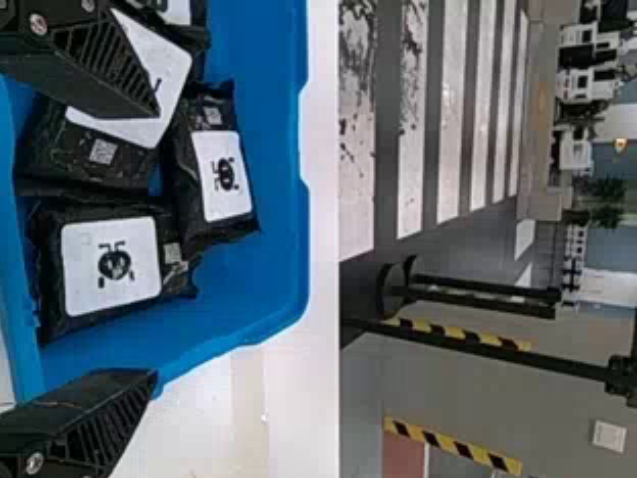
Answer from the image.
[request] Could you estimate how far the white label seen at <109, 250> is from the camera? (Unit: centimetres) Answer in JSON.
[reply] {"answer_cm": 28.0}
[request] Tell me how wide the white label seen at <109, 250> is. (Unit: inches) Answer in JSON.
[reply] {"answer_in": 2.4}
